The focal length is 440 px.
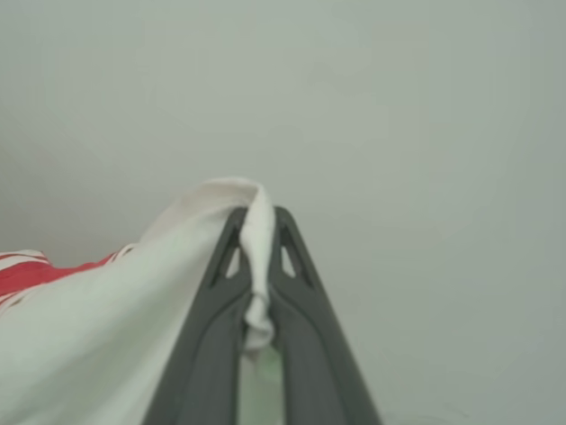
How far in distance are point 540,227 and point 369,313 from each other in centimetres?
18.6

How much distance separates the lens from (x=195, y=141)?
0.406 meters

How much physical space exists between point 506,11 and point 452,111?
0.286ft

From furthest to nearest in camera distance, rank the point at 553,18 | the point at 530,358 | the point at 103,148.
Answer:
the point at 530,358 → the point at 103,148 → the point at 553,18

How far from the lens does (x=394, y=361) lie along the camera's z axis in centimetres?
49.8

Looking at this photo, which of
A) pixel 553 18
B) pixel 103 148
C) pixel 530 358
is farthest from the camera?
pixel 530 358

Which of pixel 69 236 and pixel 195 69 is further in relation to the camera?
pixel 69 236

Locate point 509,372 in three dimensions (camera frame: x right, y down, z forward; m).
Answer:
(0.237, 0.167, 0.476)

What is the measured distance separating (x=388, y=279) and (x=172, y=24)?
0.322m

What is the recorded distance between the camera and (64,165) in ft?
1.376

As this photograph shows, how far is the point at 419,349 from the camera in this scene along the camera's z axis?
486 mm

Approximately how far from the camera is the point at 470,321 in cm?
46.6

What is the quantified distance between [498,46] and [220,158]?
10.16 inches

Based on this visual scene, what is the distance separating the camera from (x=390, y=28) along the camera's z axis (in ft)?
1.180

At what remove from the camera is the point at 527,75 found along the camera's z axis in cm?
37.4

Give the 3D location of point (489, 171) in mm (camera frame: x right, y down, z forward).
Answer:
(188, -38, 411)

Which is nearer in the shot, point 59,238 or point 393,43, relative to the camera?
point 393,43

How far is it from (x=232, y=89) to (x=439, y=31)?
17.9 centimetres

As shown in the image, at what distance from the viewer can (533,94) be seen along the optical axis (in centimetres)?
38.1

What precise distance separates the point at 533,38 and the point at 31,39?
1.405 feet

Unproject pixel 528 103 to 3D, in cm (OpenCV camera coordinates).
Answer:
(21.1, -9.4, 38.4)

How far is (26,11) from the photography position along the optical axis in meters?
0.357
